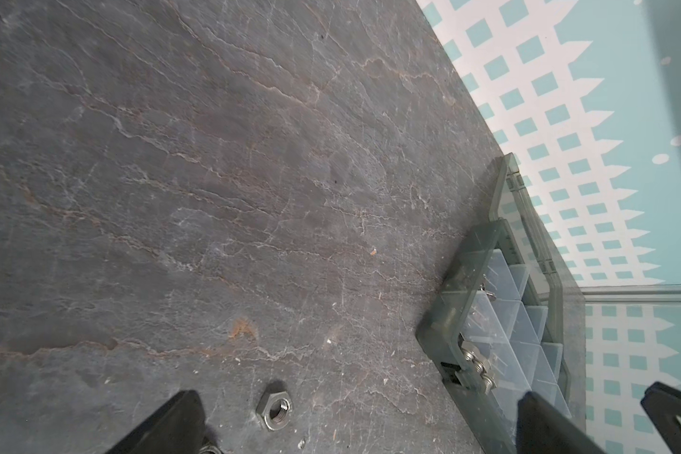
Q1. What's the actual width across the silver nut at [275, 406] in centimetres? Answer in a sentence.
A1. In reality, the silver nut at [275, 406] is 2.4 centimeters wide.

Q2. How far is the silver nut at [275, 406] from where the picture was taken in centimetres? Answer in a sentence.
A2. In this image, the depth of the silver nut at [275, 406] is roughly 21.9 centimeters.

